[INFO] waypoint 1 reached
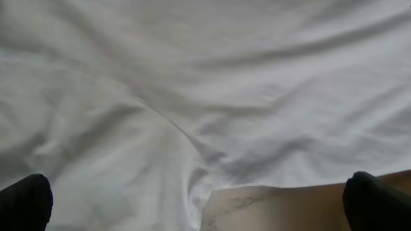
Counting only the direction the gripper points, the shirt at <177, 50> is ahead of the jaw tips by 13.0 centimetres.
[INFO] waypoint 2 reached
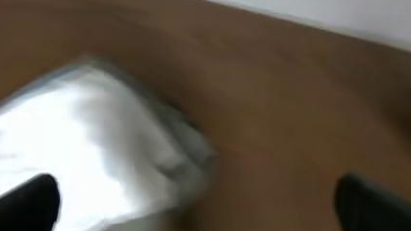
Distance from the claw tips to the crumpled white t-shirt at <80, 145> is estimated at 35.0 centimetres.
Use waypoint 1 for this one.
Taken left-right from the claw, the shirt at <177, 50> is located 1.4 centimetres left.
